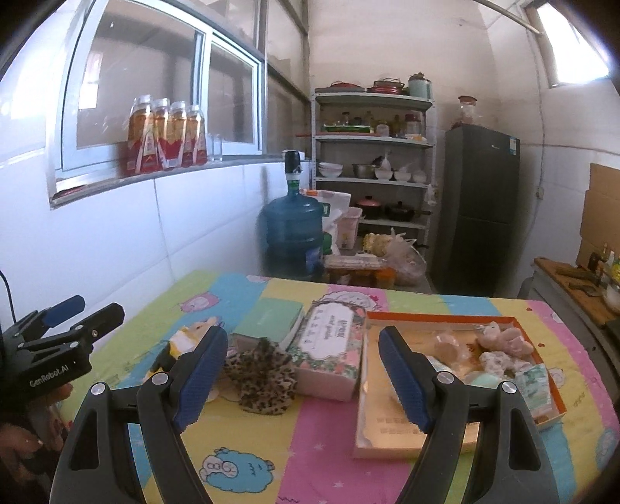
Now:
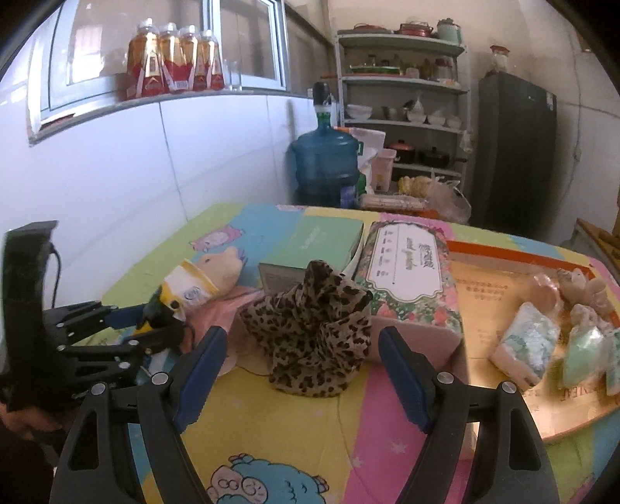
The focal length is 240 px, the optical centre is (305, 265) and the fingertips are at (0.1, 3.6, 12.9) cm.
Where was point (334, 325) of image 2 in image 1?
[273, 372]
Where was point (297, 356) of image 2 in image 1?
[256, 389]
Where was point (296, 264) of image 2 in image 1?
[254, 335]
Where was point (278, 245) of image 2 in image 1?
[244, 321]
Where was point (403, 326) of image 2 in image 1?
[315, 373]
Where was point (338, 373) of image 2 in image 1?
[279, 400]
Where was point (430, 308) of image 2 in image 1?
[333, 363]
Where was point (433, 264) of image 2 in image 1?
[344, 335]
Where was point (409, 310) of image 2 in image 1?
[319, 364]
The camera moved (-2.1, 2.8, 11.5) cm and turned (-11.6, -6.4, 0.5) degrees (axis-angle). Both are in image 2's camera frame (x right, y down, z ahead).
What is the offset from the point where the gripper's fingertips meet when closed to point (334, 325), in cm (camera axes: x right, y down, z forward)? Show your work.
In image 1: (273, 372)
Lens distortion: too large to triangulate
Depth by eye ~ 12.5 cm
Right of the camera = (x - centre x) * depth / focal length = (334 - 305) * 12.5 / 240 = 1.5 cm
Down from the camera = (y - centre y) * depth / focal length = (325 - 265) * 12.5 / 240 = 3.1 cm
Offset = (right, down, depth) - fingertips = (1.5, 3.1, 12.5) - (0.1, 3.6, 12.9) = (1.4, -0.5, -0.4) cm
Would closing now pinch that exact spot? yes
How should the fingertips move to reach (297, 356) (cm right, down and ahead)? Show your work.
In image 1: (256, 389)
Lens distortion: too large to triangulate
Depth by eye ~ 16.4 cm
Right of the camera ~ -0.5 cm
Down from the camera ~ 6.5 cm
Offset = (right, down, depth) - fingertips = (-0.5, 6.5, 16.4) - (0.1, 3.6, 12.9) = (-0.6, 2.9, 3.5) cm
Would closing now pinch that exact spot? no
